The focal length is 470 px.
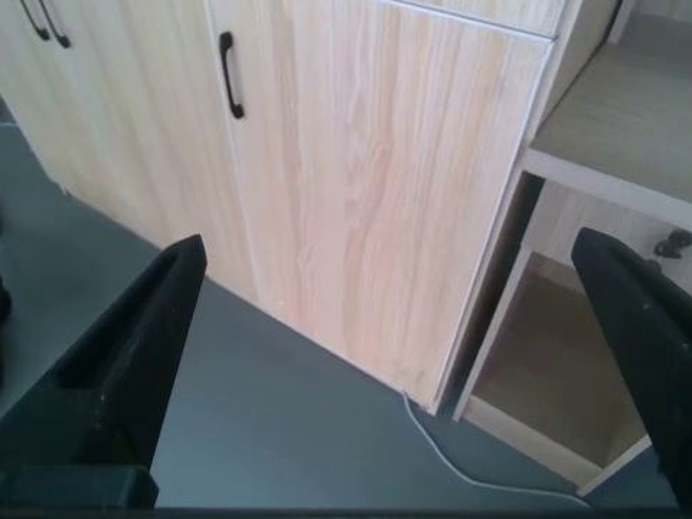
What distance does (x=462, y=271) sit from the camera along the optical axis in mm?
668

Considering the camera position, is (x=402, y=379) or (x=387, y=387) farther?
(x=387, y=387)

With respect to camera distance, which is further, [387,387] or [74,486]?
[387,387]

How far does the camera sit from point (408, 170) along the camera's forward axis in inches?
23.93

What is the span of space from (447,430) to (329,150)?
659mm

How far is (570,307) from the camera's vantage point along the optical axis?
1.05m

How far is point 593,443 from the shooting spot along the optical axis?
864 mm

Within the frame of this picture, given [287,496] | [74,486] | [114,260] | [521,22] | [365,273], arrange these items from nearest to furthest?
[74,486] → [521,22] → [365,273] → [287,496] → [114,260]

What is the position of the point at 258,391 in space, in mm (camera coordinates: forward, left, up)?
(1040, 194, -296)

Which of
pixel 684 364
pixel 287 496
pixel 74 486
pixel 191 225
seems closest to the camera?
pixel 74 486

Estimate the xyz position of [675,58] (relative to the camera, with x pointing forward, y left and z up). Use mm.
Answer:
(640, -443, 271)

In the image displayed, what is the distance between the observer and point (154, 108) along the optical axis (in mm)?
827

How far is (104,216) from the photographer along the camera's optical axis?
1.35 metres

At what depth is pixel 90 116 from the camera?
969mm

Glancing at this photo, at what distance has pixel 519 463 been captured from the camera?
95.4 cm

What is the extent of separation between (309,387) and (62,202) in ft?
3.13

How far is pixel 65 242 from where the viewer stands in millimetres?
1299

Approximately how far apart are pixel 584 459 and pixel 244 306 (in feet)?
2.64

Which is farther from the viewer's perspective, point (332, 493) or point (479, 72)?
point (332, 493)

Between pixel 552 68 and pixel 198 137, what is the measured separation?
575 mm

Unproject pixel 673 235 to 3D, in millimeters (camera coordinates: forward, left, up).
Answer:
(481, -334, 24)

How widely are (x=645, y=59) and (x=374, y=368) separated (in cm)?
69.2

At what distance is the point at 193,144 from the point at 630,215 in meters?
0.67
